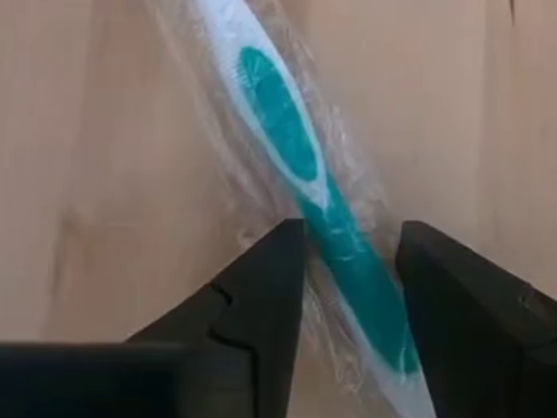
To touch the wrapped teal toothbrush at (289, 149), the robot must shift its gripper 0.016 metres to the left, 0.021 metres up and 0.003 metres back.
